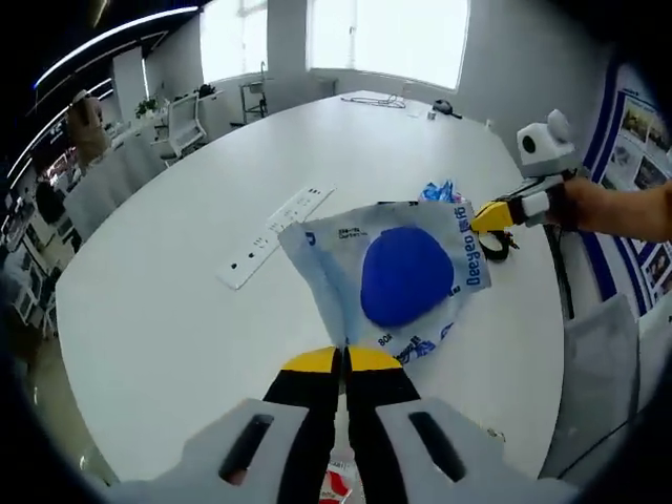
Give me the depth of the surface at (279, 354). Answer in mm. Roughly 240 millimeters
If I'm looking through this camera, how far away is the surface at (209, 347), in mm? Roughly 233 millimeters
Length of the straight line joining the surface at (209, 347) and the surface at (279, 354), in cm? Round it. Roughly 10 centimeters
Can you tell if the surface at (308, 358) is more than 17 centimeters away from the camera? No
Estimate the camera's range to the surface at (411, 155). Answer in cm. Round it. Roughly 62 centimeters
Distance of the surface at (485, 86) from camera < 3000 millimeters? Yes
